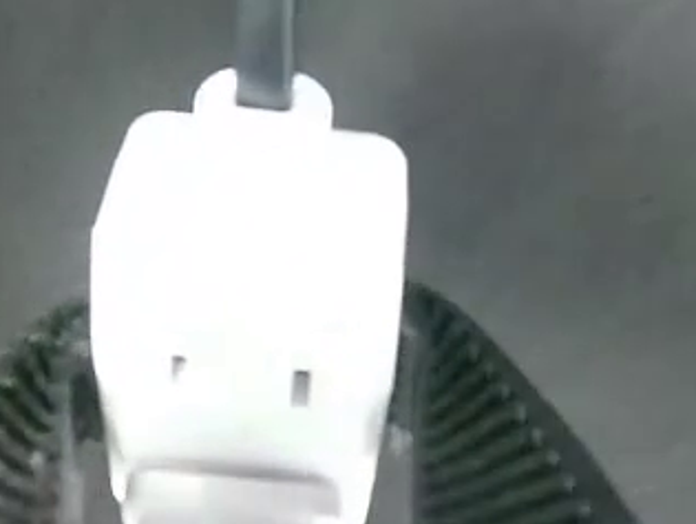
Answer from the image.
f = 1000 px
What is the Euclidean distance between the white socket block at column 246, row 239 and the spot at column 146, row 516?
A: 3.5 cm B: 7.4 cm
A: 3.5 cm
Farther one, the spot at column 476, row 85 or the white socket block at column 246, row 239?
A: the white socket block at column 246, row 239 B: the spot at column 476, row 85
B: the spot at column 476, row 85
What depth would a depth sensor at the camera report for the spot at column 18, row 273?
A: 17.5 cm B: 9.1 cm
A: 17.5 cm
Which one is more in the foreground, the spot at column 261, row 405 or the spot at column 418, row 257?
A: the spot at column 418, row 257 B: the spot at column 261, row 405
B: the spot at column 261, row 405
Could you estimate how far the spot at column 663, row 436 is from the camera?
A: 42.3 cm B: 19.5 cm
B: 19.5 cm
